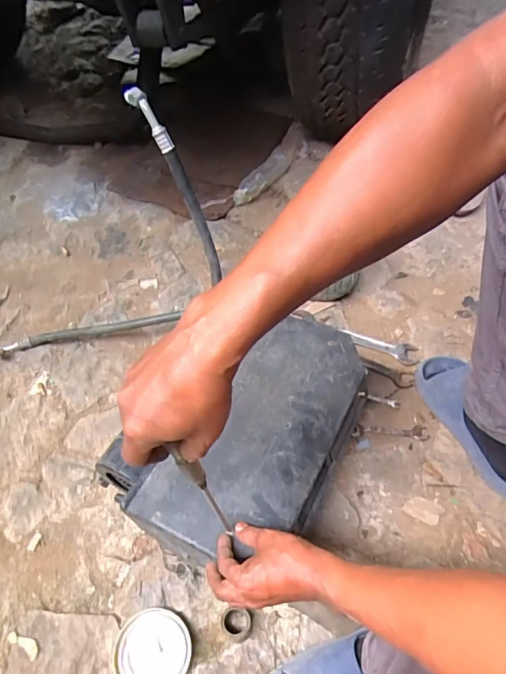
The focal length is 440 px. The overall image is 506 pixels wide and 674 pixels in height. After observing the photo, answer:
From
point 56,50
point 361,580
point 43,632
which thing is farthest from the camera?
point 56,50

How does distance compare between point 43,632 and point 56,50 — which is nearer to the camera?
point 43,632

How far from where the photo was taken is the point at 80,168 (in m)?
1.37

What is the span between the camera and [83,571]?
25.73 inches

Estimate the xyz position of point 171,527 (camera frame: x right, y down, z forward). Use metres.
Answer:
(-0.100, 0.233, 0.519)

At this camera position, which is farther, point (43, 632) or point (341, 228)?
point (43, 632)

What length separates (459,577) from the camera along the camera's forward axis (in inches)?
11.91

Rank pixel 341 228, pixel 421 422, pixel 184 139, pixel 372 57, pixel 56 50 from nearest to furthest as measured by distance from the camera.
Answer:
pixel 341 228, pixel 421 422, pixel 372 57, pixel 184 139, pixel 56 50

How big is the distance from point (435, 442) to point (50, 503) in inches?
26.70

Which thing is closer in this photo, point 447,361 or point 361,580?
point 361,580

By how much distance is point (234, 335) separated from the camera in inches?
11.40

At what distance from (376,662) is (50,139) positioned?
1569mm

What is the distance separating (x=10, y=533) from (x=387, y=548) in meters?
0.61

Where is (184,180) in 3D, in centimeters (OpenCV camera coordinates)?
(-12.5, -28.4, 84.0)

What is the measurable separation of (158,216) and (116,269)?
0.21 meters

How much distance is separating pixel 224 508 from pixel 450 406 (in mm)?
443

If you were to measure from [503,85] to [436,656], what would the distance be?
1.170 ft

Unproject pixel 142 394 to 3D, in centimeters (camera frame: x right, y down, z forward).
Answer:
(-7.9, 4.2, 31.3)

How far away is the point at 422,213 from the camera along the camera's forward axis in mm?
296

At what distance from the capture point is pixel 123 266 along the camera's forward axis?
1099 millimetres

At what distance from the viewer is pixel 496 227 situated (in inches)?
21.79

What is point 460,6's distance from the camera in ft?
6.05

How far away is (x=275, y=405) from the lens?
0.64 meters
